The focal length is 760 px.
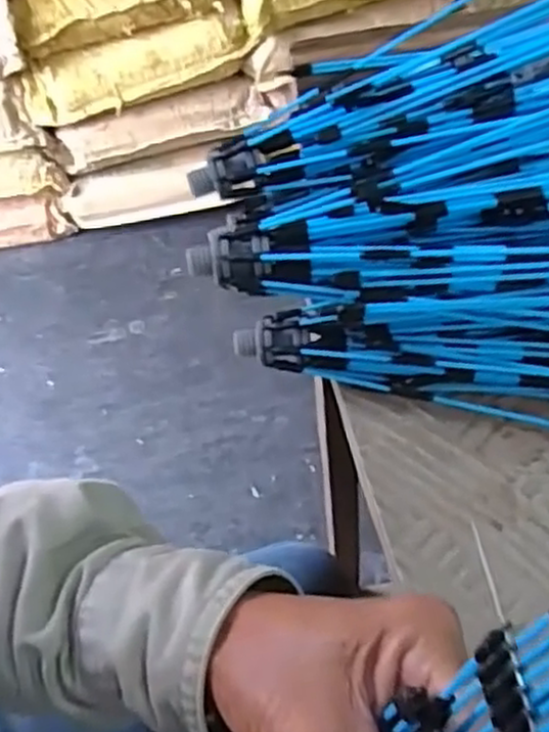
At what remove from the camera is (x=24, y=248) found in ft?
4.984

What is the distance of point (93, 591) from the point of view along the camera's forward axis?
0.279 m

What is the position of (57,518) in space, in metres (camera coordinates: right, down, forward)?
(-0.080, 0.056, 0.292)

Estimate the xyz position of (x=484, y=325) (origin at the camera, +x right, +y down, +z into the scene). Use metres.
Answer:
(0.099, -0.020, 0.355)

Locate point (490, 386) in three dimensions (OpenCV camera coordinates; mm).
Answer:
(106, 9, 370)

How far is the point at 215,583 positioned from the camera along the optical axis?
0.871ft

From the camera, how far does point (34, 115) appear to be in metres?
1.351

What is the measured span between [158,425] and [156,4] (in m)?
0.709

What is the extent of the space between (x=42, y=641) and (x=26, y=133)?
1265 millimetres

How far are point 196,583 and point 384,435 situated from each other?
0.137m

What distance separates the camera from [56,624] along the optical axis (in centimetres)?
27.3

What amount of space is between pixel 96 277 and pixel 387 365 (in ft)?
3.944

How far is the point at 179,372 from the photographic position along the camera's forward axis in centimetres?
134.0

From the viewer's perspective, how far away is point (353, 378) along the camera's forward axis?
1.235ft

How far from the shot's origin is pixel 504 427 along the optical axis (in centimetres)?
36.4

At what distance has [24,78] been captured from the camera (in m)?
1.303
